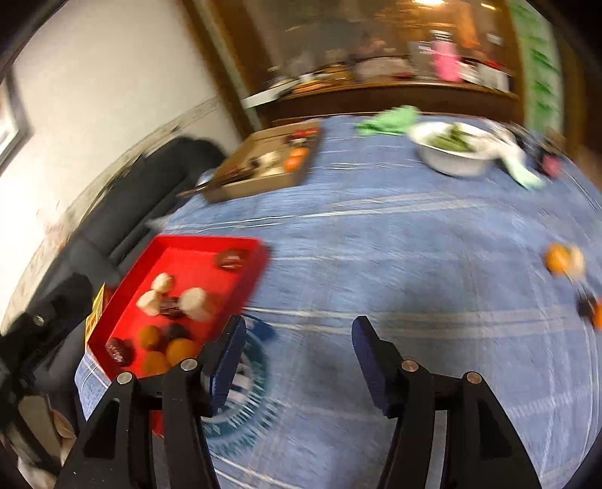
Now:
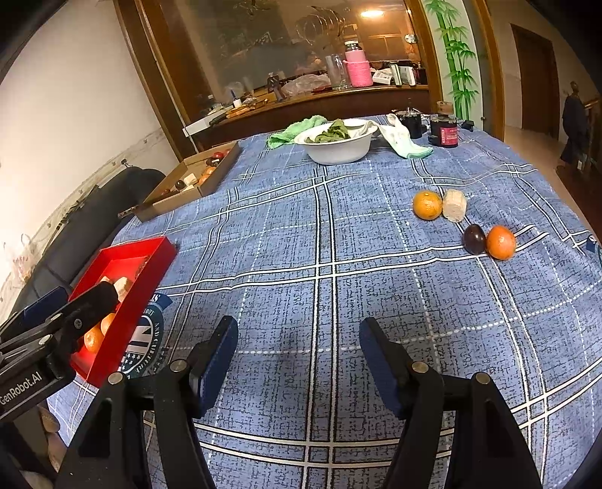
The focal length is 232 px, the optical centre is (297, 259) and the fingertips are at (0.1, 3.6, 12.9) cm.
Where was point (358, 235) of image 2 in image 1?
[504, 285]
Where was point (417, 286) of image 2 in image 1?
[552, 356]
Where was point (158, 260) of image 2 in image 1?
[251, 269]
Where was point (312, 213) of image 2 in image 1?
[452, 242]
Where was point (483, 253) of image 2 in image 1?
[589, 323]
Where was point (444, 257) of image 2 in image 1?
[570, 327]
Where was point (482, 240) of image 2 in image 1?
[594, 312]
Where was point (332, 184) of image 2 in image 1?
[466, 207]
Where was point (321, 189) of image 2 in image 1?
[455, 209]
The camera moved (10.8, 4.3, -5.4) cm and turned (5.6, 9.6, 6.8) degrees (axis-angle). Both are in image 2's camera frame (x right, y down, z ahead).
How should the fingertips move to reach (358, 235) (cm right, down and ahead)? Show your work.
Match in image 1: (504, 285)
Lens distortion: too large to triangulate
Estimated depth ≈ 23.6 cm
Right of the camera = (x - centre x) * depth / focal length = (358 - 297) * 23.6 / 232 = 6.2 cm
Down from the camera = (y - centre y) * depth / focal length = (235 - 259) * 23.6 / 232 = -2.4 cm
Offset = (right, down, depth) - fingertips = (6.2, -2.4, 23.6) - (0.1, 3.6, 12.9) = (6.1, -6.0, 10.7) cm
Between the fingers? no
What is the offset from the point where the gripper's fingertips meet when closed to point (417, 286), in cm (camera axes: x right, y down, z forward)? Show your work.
Match in image 1: (552, 356)
Lens distortion: too large to triangulate
Estimated depth ≈ 17.1 cm
Right of the camera ≈ 9.9 cm
Down from the camera ≈ 2.2 cm
Offset = (right, down, depth) - fingertips = (9.9, 2.2, 17.1) - (0.1, 3.6, 12.9) = (9.8, -1.4, 4.2) cm
Between the fingers? no
